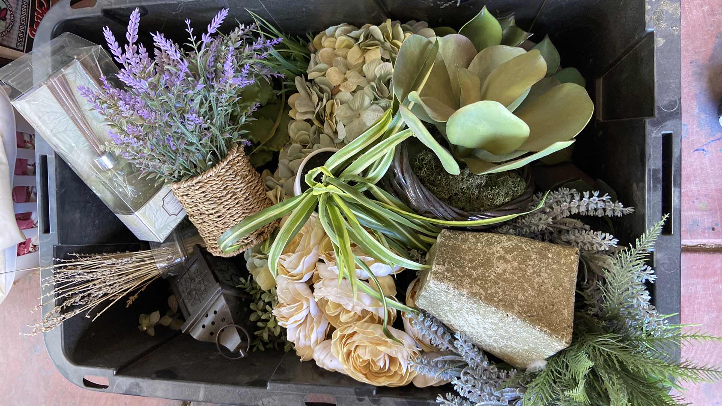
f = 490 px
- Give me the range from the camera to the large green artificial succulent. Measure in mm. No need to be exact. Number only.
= 477
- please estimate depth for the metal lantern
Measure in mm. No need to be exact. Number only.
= 692
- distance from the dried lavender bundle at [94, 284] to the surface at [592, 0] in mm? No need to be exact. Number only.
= 732
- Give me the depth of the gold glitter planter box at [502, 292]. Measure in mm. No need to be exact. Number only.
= 483
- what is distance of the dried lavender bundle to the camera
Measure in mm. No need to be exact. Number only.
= 662
